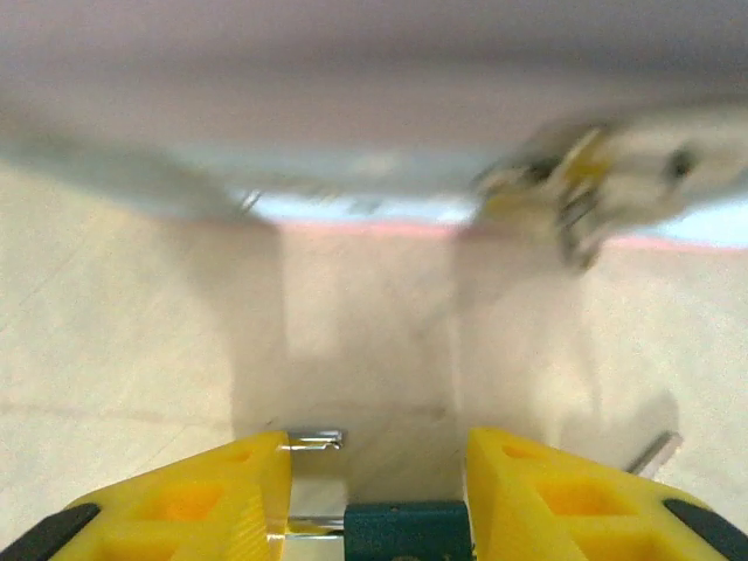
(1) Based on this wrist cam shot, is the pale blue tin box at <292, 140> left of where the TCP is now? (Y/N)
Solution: Y
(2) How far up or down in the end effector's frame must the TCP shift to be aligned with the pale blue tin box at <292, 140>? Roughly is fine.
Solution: Up by 6 cm
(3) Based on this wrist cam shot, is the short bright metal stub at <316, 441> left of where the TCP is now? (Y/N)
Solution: Y
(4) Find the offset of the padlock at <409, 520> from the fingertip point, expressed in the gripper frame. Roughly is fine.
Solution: Right by 1 cm, down by 1 cm, back by 1 cm
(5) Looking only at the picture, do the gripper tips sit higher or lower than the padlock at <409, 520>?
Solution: Higher
